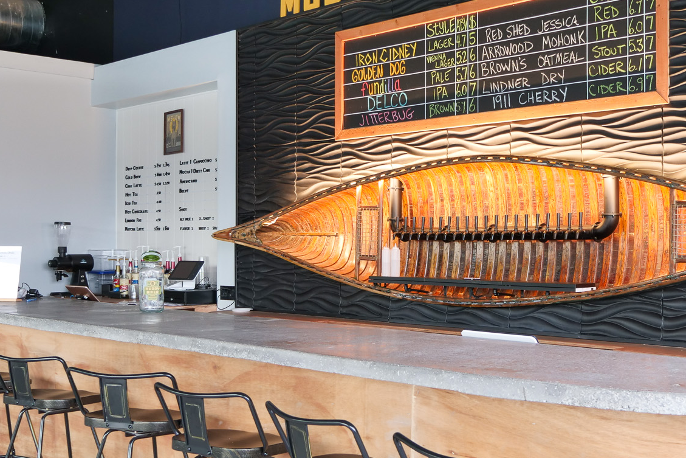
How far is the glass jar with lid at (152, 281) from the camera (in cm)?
439.1
